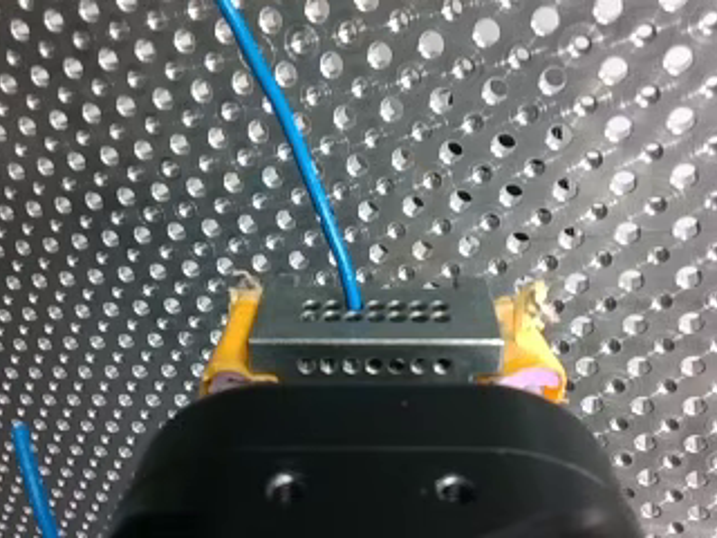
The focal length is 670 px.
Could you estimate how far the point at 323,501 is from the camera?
72mm

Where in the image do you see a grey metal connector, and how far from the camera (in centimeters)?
(370, 326), 11.7 centimeters

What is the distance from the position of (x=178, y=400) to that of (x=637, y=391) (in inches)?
9.47

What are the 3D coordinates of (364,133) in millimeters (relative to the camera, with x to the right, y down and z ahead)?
(2, -53, 263)

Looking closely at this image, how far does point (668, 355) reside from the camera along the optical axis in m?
0.266

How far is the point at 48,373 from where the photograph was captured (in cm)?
40.4

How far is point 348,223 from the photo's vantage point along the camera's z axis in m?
0.285

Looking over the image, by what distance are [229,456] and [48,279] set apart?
323 mm

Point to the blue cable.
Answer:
[290,124]

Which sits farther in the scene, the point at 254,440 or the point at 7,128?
the point at 7,128

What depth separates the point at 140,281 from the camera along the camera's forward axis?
1.123 feet

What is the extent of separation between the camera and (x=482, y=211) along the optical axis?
26.2 cm

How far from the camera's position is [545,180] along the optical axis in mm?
248

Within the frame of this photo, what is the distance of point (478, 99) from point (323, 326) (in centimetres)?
15.2

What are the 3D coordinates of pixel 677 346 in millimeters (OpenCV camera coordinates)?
(126, 31, 263)

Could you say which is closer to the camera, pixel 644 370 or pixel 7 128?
pixel 644 370

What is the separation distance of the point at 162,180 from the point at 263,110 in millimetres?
65

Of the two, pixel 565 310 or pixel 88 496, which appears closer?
pixel 565 310

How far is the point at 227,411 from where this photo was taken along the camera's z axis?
8.6cm
